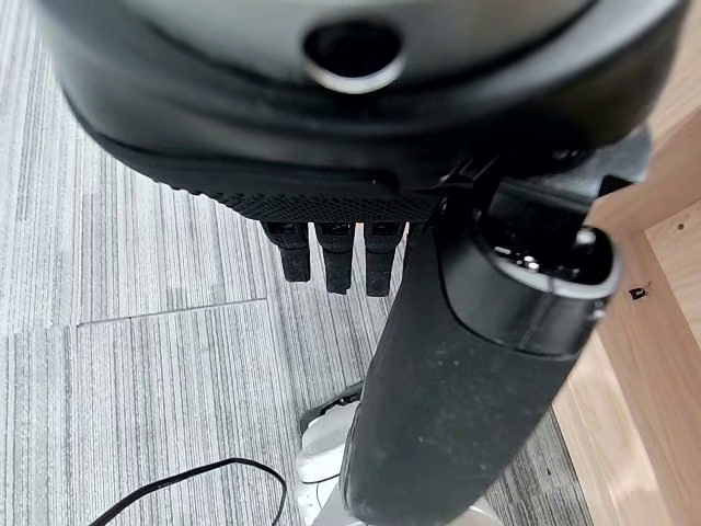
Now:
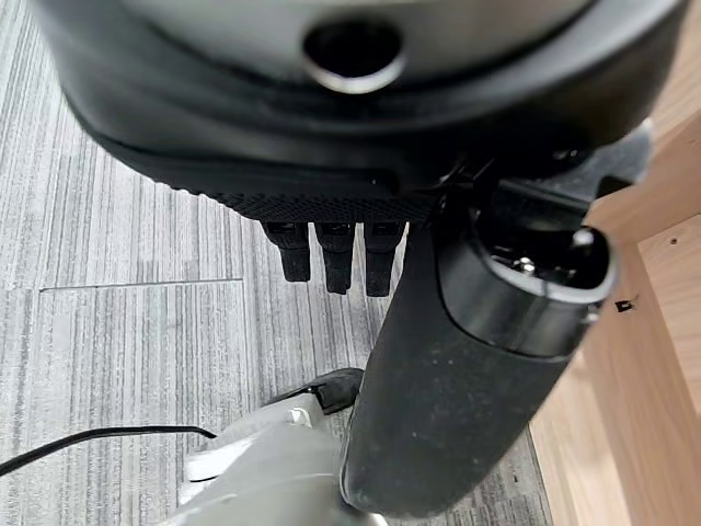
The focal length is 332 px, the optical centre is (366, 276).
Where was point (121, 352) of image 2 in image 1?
[159, 379]
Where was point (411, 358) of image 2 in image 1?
on the gripper
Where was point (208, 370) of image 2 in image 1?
[243, 389]
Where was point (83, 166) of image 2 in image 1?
[105, 202]
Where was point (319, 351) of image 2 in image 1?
[346, 361]
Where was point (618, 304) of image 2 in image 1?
[632, 291]
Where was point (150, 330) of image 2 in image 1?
[185, 355]
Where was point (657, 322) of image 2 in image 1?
[672, 307]
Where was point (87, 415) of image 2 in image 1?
[133, 442]
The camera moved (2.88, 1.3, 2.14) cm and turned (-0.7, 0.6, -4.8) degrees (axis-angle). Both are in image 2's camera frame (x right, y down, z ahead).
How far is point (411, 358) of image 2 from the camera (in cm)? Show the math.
In image 1: it moves with the camera, so can't triangulate
Estimated depth ~ 6.0 cm
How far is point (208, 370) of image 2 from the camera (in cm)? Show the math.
In image 1: (243, 389)
Lens distortion: small
Without the rotation = (243, 389) rotated by (0.7, -0.6, 4.8) degrees = (231, 374)
Shift in x = 231 - 208 = 23 px
Pixels from centre = 231 - 366 = -135 px
Depth = (focal length * move right - pixels from centre * move ahead) / shift = (332 * 2.88 - (-135) * 2.14) / 23 = (956.16 - (-288.9)) / 23 = 1245.06 / 23 = 54.1 cm
